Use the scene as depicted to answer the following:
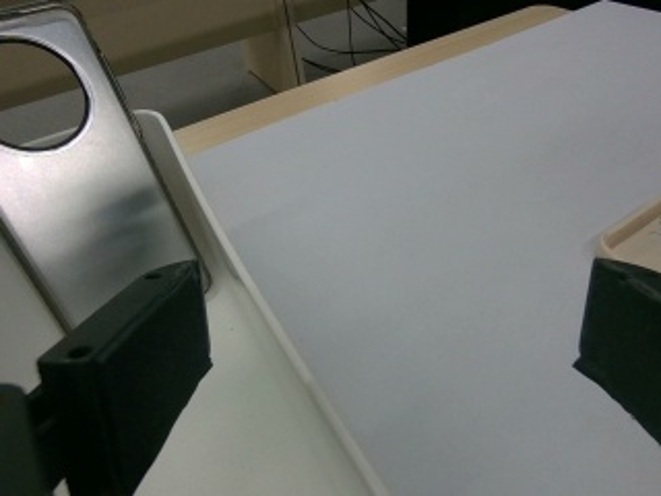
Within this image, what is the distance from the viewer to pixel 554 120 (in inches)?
14.53

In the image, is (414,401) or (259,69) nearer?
(414,401)

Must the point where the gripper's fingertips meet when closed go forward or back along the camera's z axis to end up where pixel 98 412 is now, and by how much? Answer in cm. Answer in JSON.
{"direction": "back", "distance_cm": 4.9}

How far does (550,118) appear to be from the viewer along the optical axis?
37.3 centimetres

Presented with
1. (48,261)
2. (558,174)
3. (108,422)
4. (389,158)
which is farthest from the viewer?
(389,158)

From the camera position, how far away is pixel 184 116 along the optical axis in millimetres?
1941

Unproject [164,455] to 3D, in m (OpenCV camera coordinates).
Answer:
(-0.075, 0.094, 0.206)

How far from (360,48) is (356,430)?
2197 millimetres

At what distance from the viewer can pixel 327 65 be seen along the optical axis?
2.066 m

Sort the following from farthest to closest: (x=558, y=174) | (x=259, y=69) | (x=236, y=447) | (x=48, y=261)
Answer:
(x=259, y=69)
(x=558, y=174)
(x=48, y=261)
(x=236, y=447)

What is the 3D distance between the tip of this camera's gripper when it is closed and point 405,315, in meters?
0.140

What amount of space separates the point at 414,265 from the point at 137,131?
0.570 feet

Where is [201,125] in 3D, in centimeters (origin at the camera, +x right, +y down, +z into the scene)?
(-13.6, -13.1, 48.5)

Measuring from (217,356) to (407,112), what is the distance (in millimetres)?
280

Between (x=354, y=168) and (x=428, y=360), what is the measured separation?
0.593 feet

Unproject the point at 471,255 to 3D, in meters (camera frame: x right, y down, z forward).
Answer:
(0.088, 0.005, 0.273)

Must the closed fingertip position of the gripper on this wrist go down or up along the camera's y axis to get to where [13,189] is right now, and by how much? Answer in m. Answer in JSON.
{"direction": "up", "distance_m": 0.036}

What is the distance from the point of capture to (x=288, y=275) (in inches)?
11.04

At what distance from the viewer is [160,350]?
0.079 meters

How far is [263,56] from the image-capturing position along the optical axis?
6.287ft

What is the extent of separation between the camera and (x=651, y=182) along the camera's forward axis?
29.9 cm

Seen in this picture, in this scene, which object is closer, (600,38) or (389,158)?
(389,158)

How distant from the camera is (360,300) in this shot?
259mm

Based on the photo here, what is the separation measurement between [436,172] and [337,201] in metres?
0.080

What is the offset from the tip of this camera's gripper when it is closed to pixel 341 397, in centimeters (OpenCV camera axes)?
(-1.1, 6.5, 10.5)

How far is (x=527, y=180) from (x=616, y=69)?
0.210 m

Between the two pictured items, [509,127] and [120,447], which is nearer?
[120,447]
